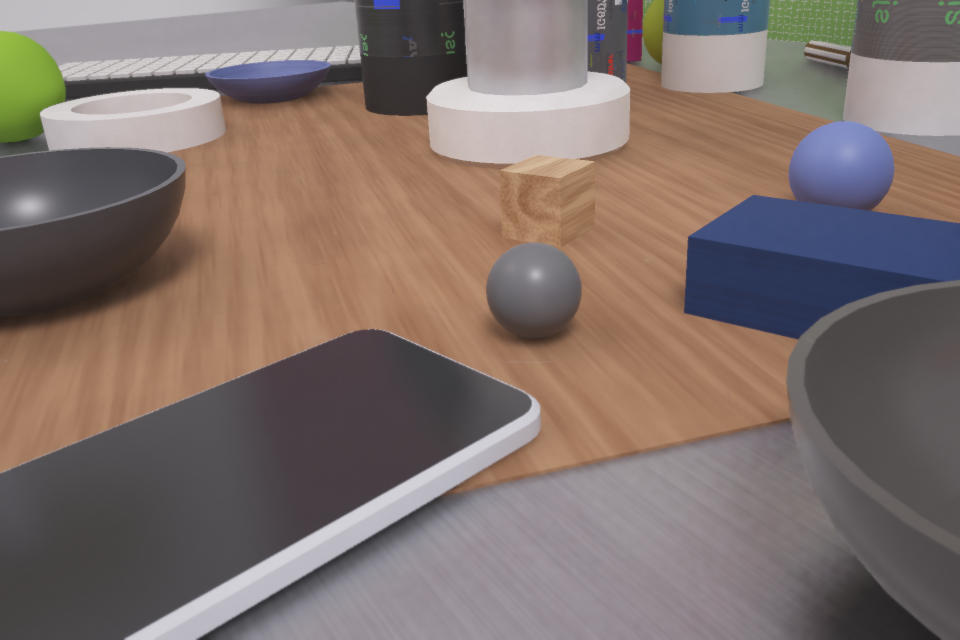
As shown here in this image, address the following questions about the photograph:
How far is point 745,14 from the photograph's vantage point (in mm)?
611

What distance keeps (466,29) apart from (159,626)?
392 mm

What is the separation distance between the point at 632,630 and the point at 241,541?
0.255ft

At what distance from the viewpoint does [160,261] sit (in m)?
0.353

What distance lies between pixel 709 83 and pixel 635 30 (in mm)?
178

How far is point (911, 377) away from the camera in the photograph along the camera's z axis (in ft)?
0.629

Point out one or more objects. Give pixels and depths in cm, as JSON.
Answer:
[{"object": "bowl", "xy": [269, 85], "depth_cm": 65.7}]

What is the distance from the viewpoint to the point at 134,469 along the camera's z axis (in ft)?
0.650

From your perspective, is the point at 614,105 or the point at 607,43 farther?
the point at 607,43

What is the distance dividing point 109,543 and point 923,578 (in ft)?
0.482

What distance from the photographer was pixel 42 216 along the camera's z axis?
364 mm

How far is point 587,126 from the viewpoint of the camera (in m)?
0.454

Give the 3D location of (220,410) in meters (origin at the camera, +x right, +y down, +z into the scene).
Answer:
(-0.066, 0.023, 0.221)

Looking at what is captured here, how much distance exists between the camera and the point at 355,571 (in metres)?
0.177

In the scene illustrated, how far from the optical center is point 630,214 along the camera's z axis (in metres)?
0.379

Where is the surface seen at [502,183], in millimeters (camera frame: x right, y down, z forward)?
(9, -55, 349)

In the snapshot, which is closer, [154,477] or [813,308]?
[154,477]

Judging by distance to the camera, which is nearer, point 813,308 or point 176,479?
point 176,479
